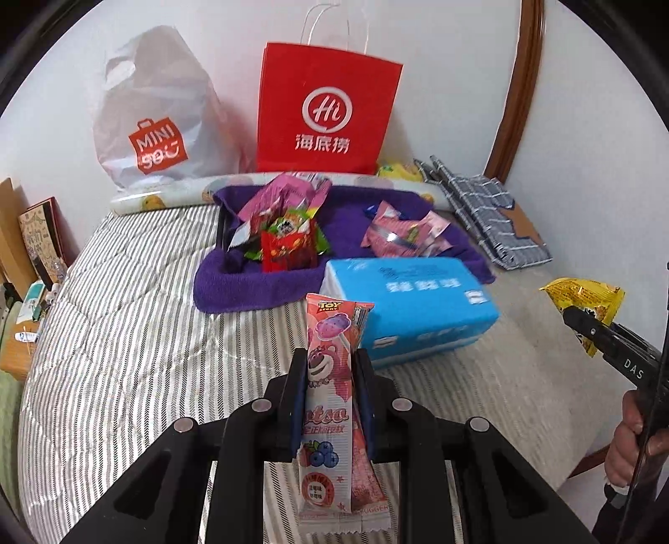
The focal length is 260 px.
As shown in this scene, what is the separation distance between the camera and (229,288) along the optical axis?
0.21 meters

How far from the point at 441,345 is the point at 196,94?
449 mm

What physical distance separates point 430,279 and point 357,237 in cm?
15.7

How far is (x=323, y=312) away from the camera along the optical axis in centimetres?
12.6

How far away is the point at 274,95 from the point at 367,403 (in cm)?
43.5

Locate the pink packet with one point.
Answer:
(334, 376)

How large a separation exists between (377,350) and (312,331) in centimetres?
7.7

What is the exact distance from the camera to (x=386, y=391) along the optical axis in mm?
86

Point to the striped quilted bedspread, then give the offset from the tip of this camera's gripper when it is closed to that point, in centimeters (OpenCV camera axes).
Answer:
(124,334), offset (-19.7, 0.8, 5.6)

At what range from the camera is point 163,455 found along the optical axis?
51 millimetres

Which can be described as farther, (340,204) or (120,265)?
(340,204)

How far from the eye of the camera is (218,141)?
33.7 centimetres

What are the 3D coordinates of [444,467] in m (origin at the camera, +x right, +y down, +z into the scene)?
(0.029, 0.045, 0.049)

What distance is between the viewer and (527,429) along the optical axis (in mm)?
177

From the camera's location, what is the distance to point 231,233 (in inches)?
11.54

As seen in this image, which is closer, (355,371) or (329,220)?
(355,371)

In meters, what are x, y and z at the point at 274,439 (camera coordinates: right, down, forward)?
(-0.017, 0.045, 0.067)

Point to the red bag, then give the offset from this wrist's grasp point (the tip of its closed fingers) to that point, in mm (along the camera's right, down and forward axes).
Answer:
(328, 113), offset (-2, -333, 228)

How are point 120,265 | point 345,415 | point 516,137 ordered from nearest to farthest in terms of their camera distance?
point 345,415 < point 120,265 < point 516,137

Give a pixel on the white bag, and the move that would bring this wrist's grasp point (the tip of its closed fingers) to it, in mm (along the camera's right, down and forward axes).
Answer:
(155, 109), offset (-250, -295, 102)

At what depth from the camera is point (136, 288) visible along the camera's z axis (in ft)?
0.75
